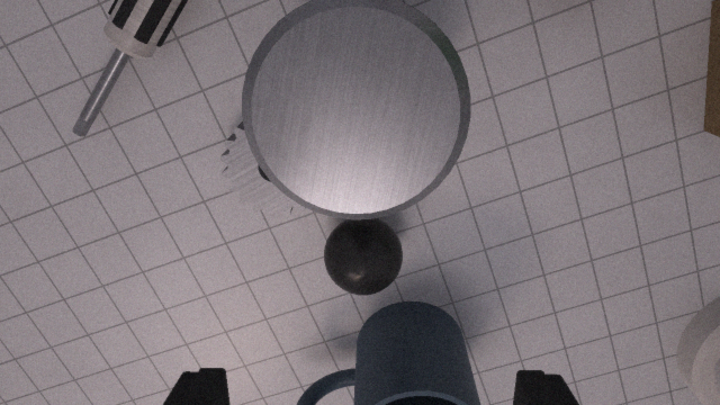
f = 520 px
Prompt: The mug @ column 405, row 361 and the can @ column 356, row 107: which of them is farther from the lens?
Response: The mug.

Prompt: I need to know which of pixel column 118, row 230 and pixel column 588, row 6 is farther from the camera.
Response: Pixel column 118, row 230.

Prompt: How far away does pixel column 163, row 181 sit from the point where this was shot? Report lengths in inches.
Response: About 11.5 inches.

Prompt: Pixel column 345, row 280 — depth? Report lengths in inches.
Response: About 10.5 inches.

Prompt: Between the screwdriver @ column 129, row 38 and pixel column 118, row 230, how far is it? Report lengths in inches.
Response: About 4.6 inches.

